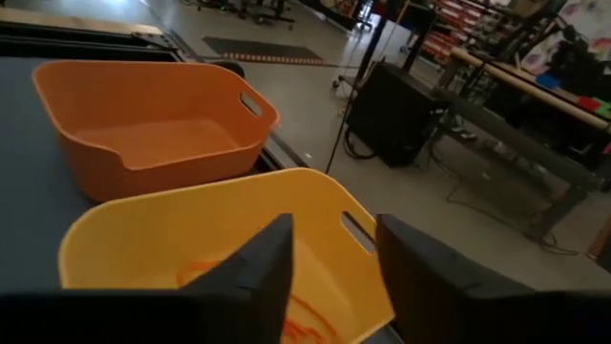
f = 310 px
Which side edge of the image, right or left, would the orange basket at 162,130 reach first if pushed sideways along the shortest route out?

Left.

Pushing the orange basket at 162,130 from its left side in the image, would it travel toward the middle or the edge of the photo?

The middle.

